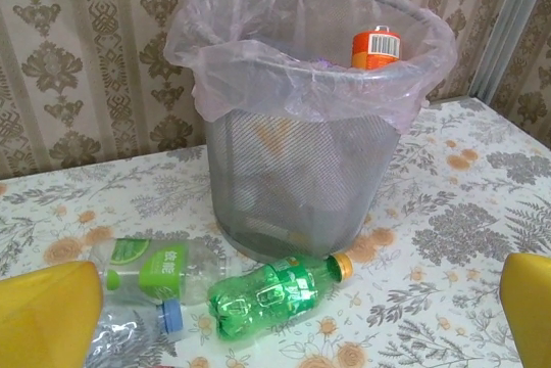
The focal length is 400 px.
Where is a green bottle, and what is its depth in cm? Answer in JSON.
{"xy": [271, 292], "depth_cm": 39.9}
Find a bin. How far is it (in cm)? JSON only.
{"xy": [307, 151], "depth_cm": 36.4}
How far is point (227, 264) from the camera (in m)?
0.441
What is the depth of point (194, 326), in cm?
41.8
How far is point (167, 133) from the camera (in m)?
0.644
